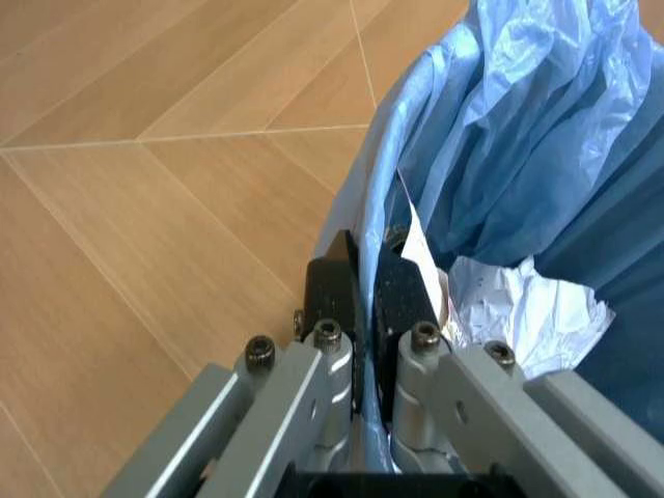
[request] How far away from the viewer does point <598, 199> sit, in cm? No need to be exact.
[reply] ~18 cm
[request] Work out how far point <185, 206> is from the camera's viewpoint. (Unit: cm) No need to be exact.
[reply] ~48 cm
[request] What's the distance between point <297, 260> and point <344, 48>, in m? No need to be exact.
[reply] ~0.35 m
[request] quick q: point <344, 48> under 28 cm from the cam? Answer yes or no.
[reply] No
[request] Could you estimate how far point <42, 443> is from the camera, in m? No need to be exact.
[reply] ~0.36 m
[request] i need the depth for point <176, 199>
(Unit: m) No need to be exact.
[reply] ~0.48 m
